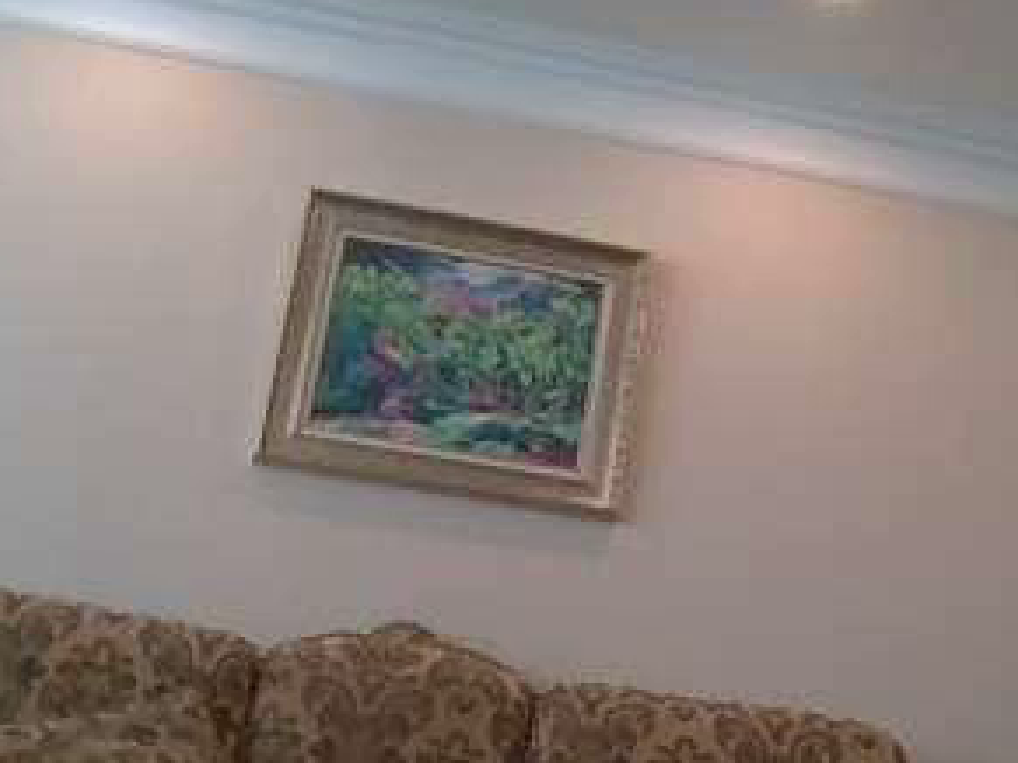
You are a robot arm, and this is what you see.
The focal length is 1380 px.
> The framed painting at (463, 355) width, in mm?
~813 millimetres
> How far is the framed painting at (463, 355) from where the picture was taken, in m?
~3.192 metres
